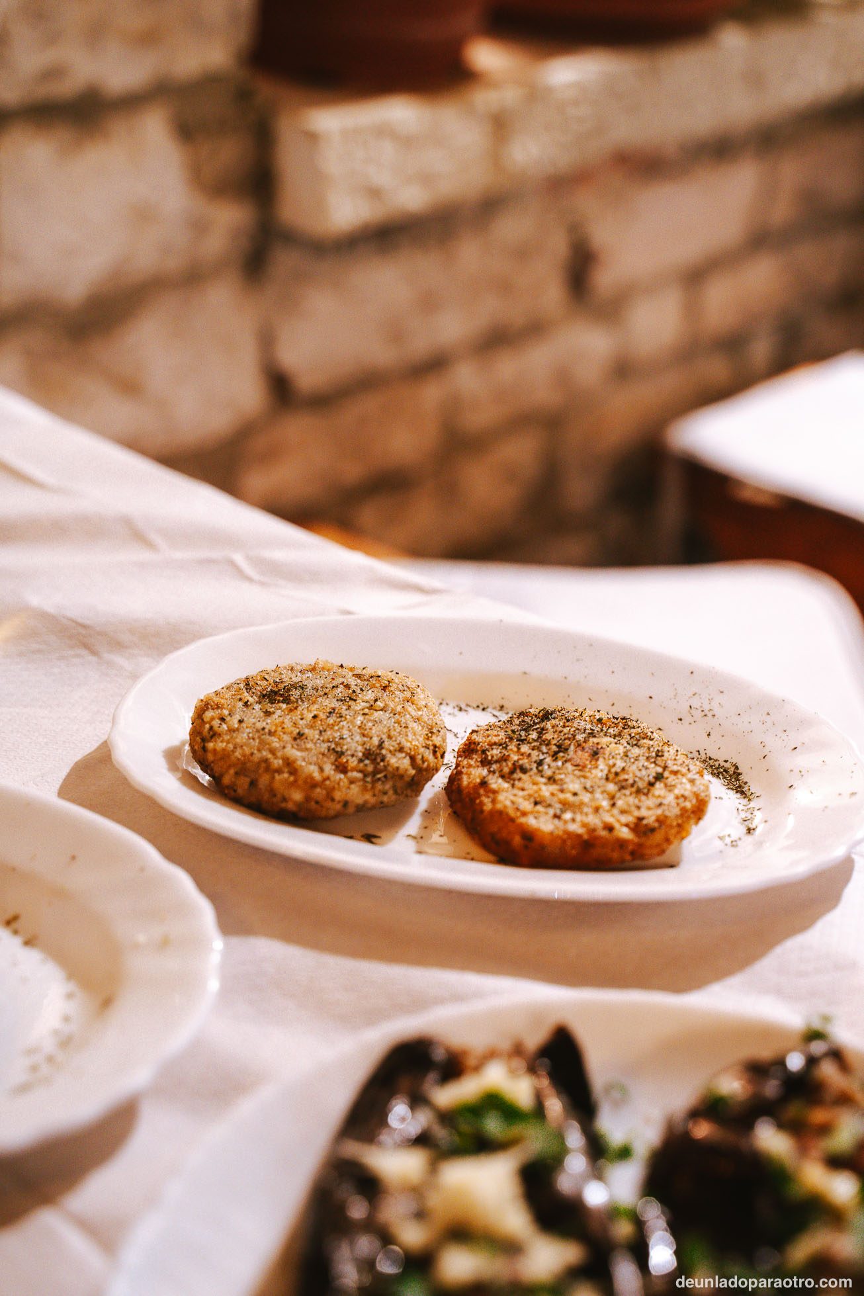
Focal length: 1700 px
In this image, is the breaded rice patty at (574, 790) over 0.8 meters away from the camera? No.
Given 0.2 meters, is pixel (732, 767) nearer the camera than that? No.
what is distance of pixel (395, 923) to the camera Pixel (395, 923) sits 0.511 meters from the camera.
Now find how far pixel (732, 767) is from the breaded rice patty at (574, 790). The actual distance between the breaded rice patty at (574, 790) and pixel (732, 767) is close to 0.062 meters.
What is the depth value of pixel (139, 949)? The z-distance from the camera to pixel (139, 949) is 0.465 meters.
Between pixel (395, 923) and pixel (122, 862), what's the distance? In the real scene, pixel (395, 923) and pixel (122, 862) are separated by 0.084 meters, point to point.
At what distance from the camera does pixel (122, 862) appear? Pixel (122, 862) is at a depth of 0.488 meters.
